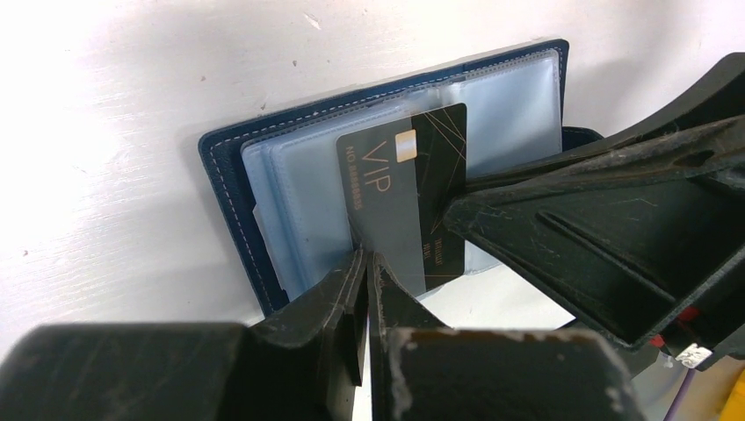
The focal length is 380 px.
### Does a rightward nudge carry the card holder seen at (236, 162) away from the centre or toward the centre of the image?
toward the centre

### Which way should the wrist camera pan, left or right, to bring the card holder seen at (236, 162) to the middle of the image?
left

